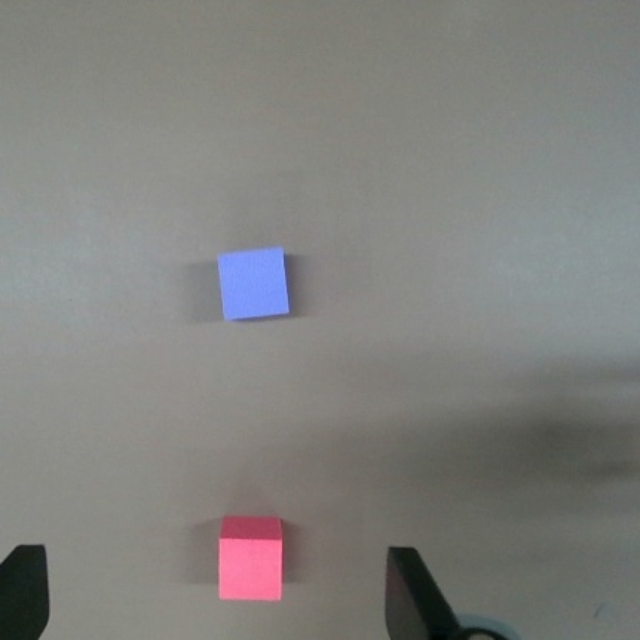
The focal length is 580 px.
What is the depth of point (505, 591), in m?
0.615
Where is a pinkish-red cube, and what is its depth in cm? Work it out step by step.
Pixel: (250, 556)
Edges: (250, 517), (250, 600)
Size in pixels = 600 - 517 = 83 px
Actual size: about 8.0 cm
Depth = focal length * actual size / size in pixels = 580 * 8.0 / 83 = 55.9 cm
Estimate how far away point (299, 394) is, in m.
0.595
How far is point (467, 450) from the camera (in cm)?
60.0
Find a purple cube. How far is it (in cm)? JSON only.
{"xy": [253, 281], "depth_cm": 52.2}
